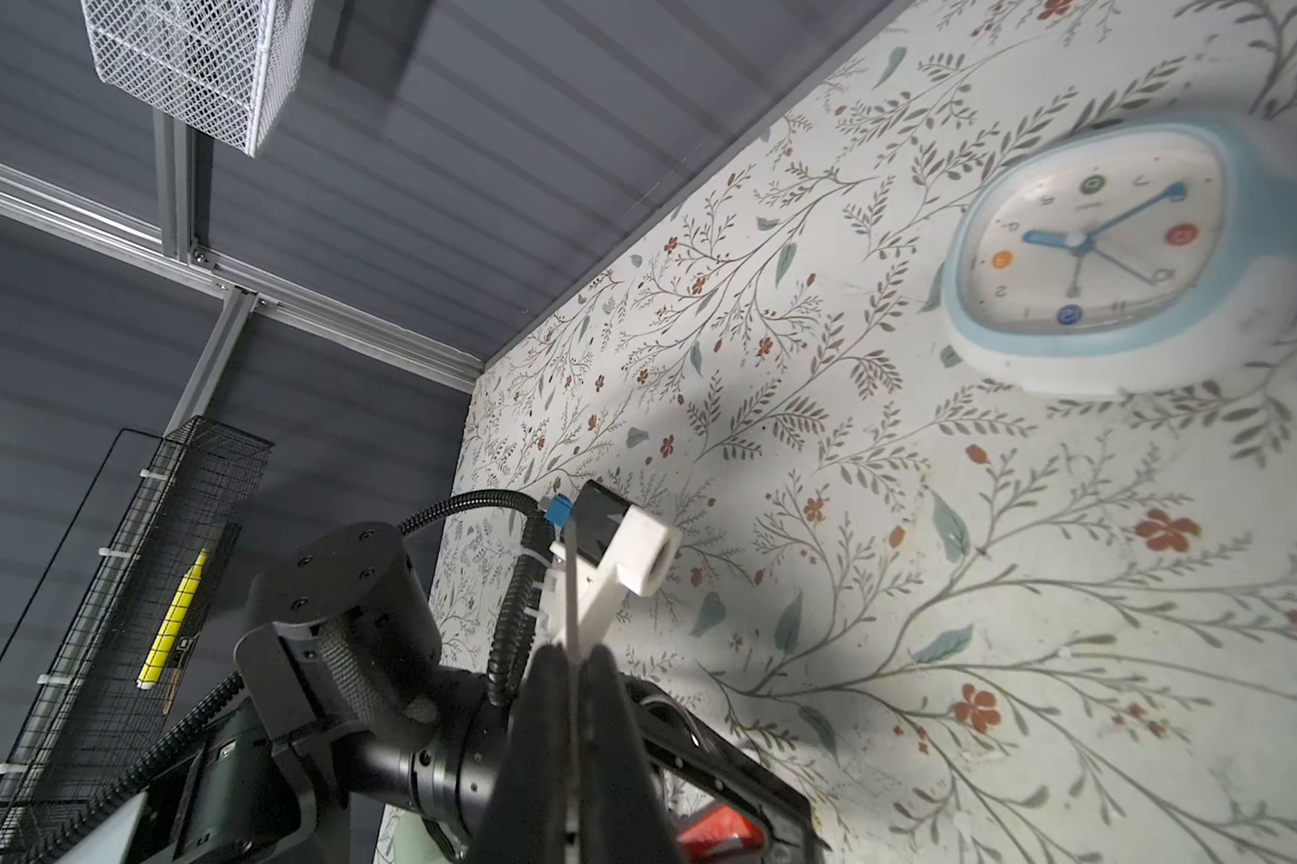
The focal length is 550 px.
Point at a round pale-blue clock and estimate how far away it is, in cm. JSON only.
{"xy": [1136, 258], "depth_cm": 19.6}
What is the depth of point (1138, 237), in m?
0.198
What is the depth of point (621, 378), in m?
0.530
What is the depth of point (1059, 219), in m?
0.221
